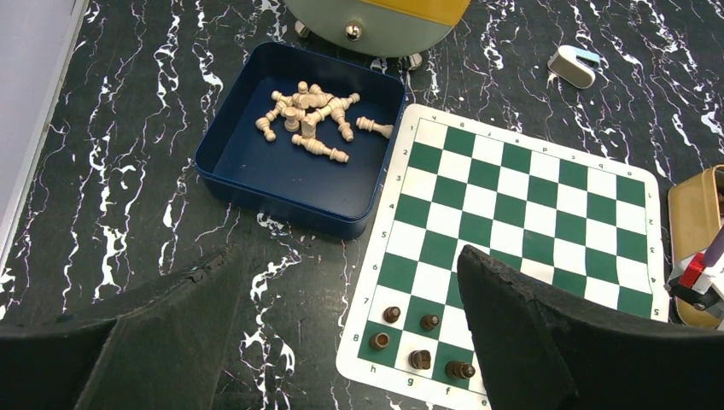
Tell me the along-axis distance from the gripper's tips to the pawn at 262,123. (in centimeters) 26.8
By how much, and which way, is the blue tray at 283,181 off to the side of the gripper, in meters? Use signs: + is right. -0.079
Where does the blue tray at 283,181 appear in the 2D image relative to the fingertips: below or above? Above
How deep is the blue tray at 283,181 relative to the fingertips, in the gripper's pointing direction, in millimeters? 208
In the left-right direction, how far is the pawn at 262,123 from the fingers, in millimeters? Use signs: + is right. -105
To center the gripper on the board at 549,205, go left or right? right
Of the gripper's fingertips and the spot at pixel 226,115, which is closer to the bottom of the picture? The gripper's fingertips
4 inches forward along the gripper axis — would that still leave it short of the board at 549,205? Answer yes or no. Yes
